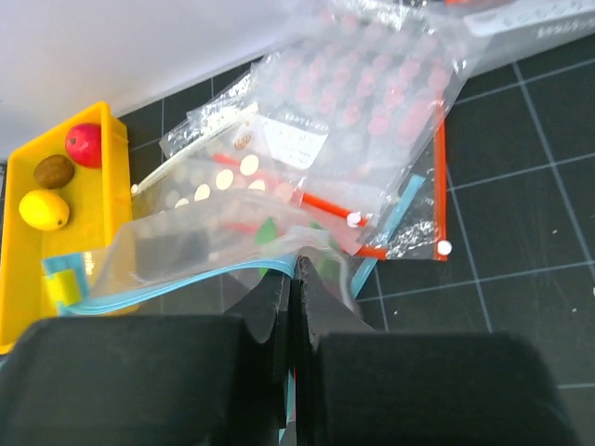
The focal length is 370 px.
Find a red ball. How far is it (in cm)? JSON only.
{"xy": [85, 143], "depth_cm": 59.2}
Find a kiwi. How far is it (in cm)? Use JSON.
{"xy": [55, 171], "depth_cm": 65.3}
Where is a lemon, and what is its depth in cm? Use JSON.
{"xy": [43, 209], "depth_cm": 61.1}
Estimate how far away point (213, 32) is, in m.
0.57
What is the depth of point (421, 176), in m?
0.43
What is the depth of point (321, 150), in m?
0.48
